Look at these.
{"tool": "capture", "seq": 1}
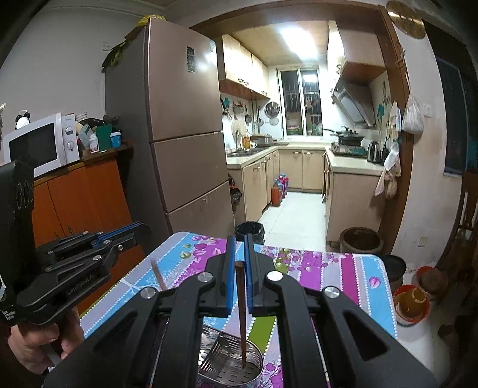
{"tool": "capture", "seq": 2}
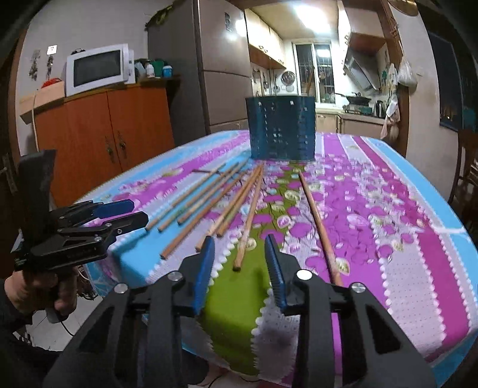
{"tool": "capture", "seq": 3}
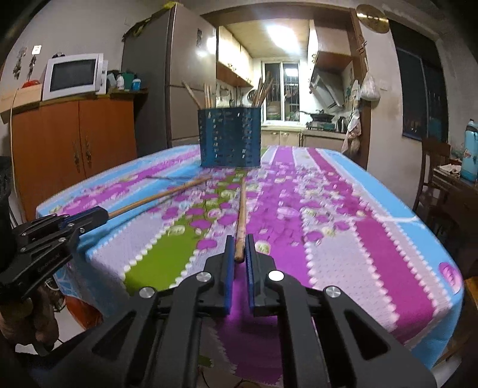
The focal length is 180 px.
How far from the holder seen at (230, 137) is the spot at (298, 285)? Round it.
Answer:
~35 cm
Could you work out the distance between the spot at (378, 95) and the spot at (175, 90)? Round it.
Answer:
~153 cm
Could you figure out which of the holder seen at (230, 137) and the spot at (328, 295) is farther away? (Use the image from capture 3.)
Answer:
The holder seen at (230, 137)
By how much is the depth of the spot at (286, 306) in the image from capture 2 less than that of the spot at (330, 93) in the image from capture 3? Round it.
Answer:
178 cm
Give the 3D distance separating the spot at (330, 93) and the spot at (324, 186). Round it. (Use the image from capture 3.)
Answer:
~225 cm
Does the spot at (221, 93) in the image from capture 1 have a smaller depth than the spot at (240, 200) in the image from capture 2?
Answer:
No
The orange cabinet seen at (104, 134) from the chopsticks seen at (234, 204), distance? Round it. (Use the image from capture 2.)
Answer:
~86 cm
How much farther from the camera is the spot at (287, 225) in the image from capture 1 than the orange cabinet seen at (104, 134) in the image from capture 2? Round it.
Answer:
142 cm
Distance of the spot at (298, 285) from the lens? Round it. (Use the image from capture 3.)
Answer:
~7 cm
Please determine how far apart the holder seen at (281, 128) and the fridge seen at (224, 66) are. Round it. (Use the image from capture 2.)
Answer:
~97 cm
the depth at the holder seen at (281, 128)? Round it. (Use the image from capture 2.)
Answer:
~34 cm
